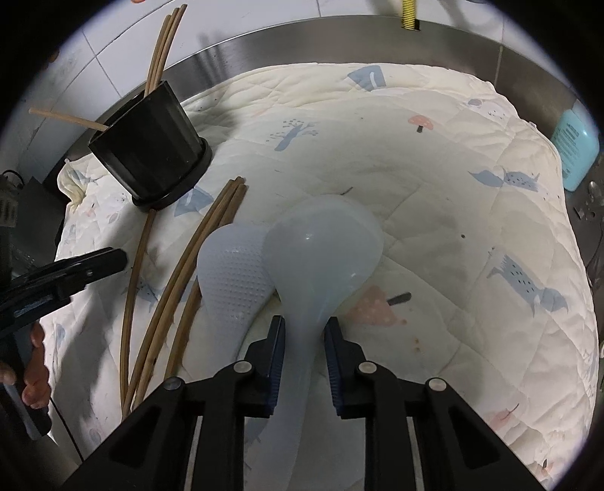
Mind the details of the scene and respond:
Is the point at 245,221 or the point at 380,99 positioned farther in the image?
the point at 380,99

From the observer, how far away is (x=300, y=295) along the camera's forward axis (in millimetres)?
126

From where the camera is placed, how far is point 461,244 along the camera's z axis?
129 millimetres

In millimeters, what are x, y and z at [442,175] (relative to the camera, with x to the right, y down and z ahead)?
(115, -70, 156)

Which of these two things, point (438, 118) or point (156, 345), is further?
point (438, 118)

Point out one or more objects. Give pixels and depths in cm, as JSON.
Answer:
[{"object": "translucent ladle", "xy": [324, 249], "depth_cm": 13.6}, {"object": "white rice paddle", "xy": [234, 275], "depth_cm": 14.3}]

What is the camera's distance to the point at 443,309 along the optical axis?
0.115m

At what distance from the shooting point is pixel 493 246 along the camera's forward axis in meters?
0.122

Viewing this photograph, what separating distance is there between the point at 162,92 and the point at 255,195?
138mm

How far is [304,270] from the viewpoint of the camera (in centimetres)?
13.2

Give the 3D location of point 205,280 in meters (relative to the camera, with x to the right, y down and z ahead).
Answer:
(-0.064, 0.013, 0.144)

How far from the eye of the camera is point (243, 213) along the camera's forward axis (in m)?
0.178

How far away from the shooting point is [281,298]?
5.02 inches

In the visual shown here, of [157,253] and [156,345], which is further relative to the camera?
[157,253]

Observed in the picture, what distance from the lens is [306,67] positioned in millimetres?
221

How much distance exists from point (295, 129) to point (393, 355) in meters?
0.223

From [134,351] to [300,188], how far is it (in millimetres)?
192

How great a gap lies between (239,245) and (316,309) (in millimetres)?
69
